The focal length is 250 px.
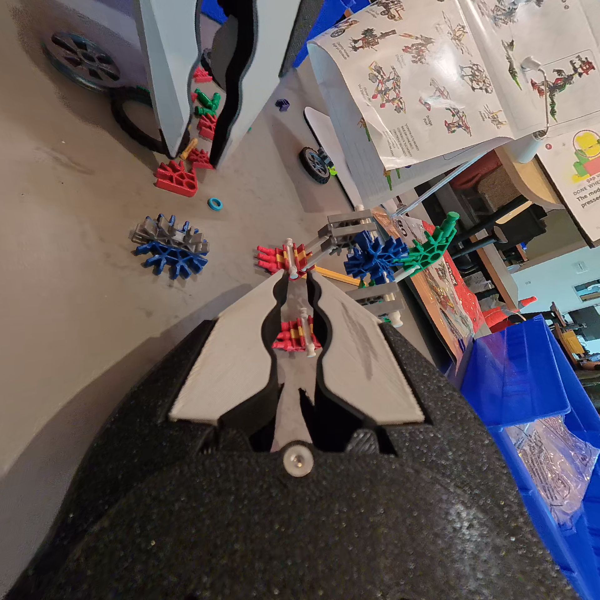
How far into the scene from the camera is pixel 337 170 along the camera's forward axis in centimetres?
33.9

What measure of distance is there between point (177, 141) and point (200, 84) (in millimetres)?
128

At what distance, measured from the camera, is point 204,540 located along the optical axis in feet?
0.135

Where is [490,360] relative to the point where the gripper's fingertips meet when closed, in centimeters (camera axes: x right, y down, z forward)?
(27.5, 10.2, 21.2)

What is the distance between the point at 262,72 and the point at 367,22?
0.175 metres

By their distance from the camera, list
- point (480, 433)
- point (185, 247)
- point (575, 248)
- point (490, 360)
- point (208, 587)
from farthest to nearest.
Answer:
point (575, 248), point (490, 360), point (185, 247), point (480, 433), point (208, 587)

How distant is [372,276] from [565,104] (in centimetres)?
31.6

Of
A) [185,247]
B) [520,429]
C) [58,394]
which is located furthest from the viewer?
[520,429]

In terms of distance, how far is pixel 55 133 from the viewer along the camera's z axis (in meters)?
0.126

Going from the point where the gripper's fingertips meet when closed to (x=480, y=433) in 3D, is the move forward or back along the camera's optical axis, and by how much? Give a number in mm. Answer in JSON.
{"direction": "back", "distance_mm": 92}

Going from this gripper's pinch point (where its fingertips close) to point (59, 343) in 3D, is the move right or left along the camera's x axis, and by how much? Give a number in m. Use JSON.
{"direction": "left", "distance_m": 0.095}

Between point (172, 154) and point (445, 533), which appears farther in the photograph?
point (172, 154)

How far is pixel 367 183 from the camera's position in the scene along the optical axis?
283mm

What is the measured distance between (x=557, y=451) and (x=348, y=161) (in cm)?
42.9

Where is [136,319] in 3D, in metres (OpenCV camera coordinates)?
(-0.077, 0.009, 0.119)

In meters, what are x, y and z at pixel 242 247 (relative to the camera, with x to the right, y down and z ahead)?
(-0.041, -0.037, 0.180)

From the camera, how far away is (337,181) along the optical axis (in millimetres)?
334

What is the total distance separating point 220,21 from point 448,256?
0.549m

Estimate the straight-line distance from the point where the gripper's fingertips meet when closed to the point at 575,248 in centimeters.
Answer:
725.0

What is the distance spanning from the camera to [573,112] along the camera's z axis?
255mm

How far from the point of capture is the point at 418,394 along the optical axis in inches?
2.73

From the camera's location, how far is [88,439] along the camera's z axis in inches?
3.69

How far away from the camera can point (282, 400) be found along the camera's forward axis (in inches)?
6.07

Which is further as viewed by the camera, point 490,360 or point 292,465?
point 490,360

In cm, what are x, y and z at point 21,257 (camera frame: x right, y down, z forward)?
(-11.1, -1.7, 10.1)

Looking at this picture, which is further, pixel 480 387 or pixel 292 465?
pixel 480 387

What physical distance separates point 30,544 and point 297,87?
488 millimetres
